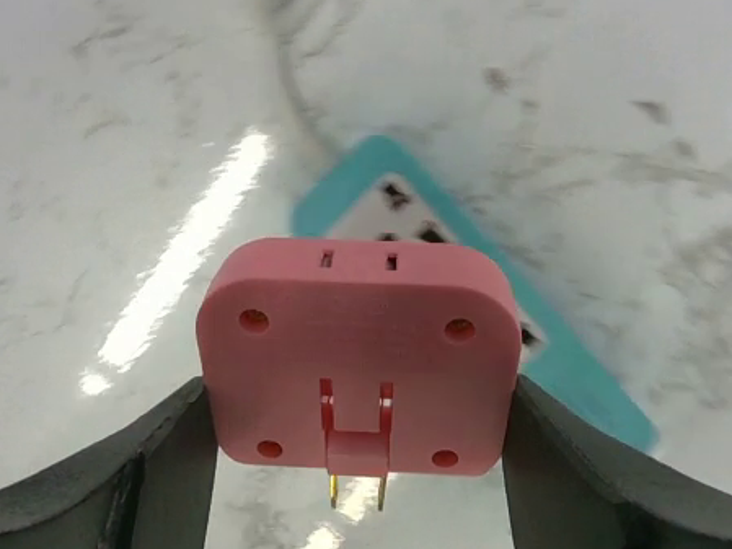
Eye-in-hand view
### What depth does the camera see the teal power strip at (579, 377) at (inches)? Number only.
9.1

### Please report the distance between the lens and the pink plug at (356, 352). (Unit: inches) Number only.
4.9

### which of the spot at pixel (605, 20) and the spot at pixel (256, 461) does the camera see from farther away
spot at pixel (605, 20)

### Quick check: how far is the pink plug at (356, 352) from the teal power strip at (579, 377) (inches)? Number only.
5.3

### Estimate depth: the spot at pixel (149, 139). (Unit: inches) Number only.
9.6

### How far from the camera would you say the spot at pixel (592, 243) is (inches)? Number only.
10.1

